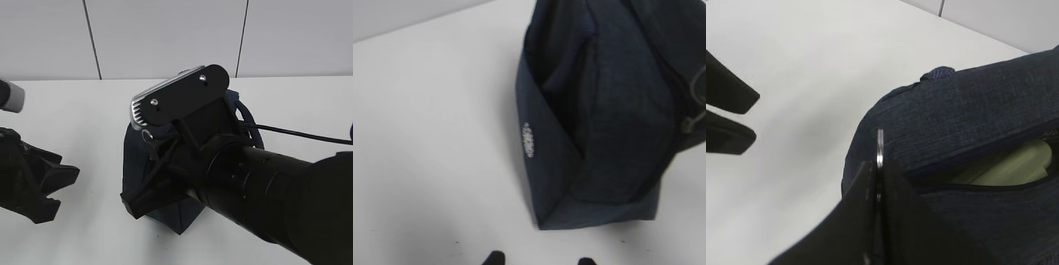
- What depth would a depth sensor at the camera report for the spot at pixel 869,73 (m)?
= 0.525
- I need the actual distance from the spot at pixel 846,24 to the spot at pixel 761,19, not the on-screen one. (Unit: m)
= 0.204
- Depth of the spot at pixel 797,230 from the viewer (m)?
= 0.338
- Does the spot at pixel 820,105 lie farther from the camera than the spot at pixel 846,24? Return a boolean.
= false
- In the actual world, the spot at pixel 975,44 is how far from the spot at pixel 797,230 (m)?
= 0.490
